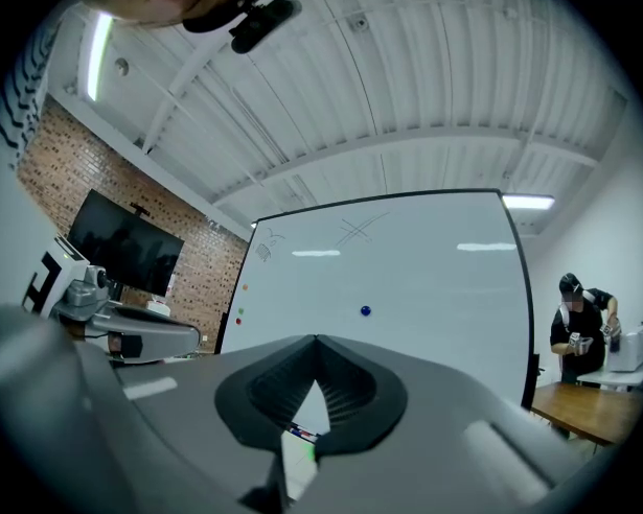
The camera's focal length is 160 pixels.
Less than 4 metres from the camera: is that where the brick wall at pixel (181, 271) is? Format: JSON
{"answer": true}
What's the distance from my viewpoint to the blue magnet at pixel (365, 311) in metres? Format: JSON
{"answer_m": 0.46}
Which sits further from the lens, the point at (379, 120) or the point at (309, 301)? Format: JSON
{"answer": "point at (379, 120)"}
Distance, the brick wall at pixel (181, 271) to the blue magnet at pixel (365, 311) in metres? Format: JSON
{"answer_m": 2.47}
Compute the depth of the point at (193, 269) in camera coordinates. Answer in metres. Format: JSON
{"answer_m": 1.93}
